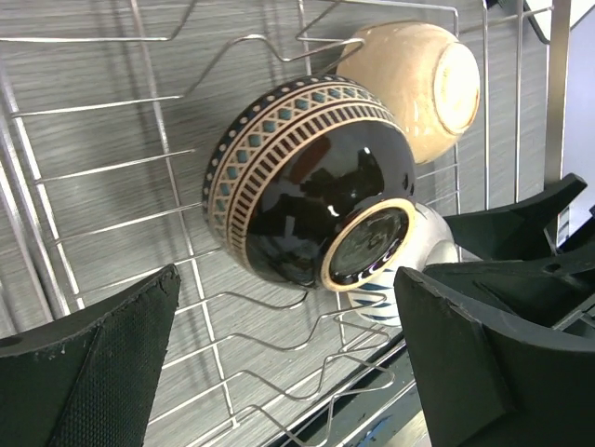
From the tips of the fingers, how far is it to the beige bowl located at (412, 64)?
=> 6.1 inches from the fingertips.
What's the distance to the dish rack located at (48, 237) from the camera position?
=> About 7.6 inches from the camera.
you're the gripper. is the dark bowl located at (309, 186) less than 2 inches from your fingertips?
=> Yes.
is the dish rack on the gripper's right side
=> No.
